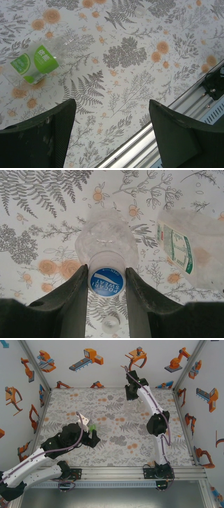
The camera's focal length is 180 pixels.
Query: I need to know: is the blue cap seen at 106,281 nearer the camera than the floral table seen at 20,191 is? Format: JSON
Result: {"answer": true}
Query: I need to know: is pixel 85,172 nearer the camera than the loose white cap seen at 110,324 is? Format: JSON
Result: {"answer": true}
Query: I need to know: is pixel 217,284 nearer the camera than pixel 187,244 is? Format: JSON
Result: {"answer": true}
Query: I need to know: is pixel 148,255 nearer the camera than pixel 221,265 is? Format: JSON
Result: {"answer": false}
Query: the depth at pixel 70,225 (centimeters)? Format: JSON
Result: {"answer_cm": 28.3}
Query: Camera distance of pixel 134,194 (centimeters)? Format: JSON
Result: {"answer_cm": 26.8}
Query: How far are the floral table seen at 20,191 and the loose white cap seen at 110,324 from each other (centimeters)? Format: JSON
Result: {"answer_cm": 27.6}
